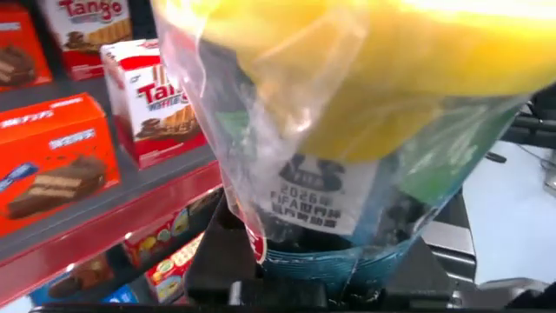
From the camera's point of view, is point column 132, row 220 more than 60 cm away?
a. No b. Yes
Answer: a. No
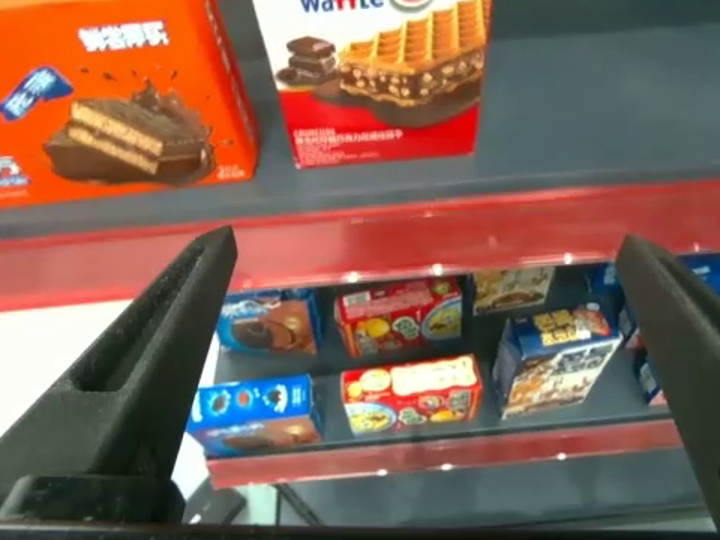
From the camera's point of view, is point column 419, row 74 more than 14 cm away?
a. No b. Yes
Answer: b. Yes
